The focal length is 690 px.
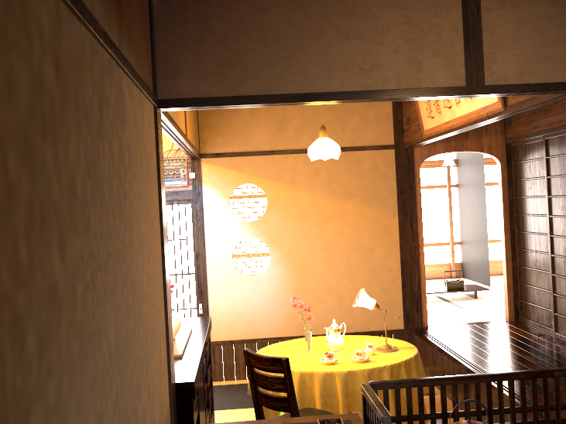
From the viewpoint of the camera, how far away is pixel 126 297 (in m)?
2.40

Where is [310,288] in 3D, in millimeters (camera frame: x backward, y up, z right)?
(-7567, -848, 307)

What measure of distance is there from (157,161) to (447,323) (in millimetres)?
5243

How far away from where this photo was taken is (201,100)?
3601mm

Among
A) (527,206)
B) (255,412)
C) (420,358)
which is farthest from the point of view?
(527,206)

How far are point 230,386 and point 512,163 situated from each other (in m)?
3.95

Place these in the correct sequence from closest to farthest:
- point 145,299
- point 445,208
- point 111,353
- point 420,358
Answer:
1. point 111,353
2. point 145,299
3. point 420,358
4. point 445,208

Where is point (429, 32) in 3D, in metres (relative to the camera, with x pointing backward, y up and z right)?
(-3.68, 0.96, 0.79)

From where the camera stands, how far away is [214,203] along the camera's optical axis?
7.49 meters

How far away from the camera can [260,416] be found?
4584 millimetres

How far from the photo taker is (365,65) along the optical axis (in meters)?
3.66

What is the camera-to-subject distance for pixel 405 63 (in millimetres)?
3677

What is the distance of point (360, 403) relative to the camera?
16.1 feet

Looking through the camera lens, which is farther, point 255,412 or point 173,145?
point 173,145

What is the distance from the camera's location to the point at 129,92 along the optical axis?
2.72 metres

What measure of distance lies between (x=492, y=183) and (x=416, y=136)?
5.43 meters

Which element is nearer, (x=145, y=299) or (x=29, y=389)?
(x=29, y=389)

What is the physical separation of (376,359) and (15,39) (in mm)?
4322

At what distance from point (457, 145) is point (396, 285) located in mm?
1703

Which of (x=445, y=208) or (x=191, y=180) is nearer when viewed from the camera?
(x=191, y=180)

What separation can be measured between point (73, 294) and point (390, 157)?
6.24 meters

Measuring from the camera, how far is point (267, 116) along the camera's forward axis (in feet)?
24.7

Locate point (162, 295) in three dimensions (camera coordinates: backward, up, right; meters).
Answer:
(-3.45, -0.42, -0.61)
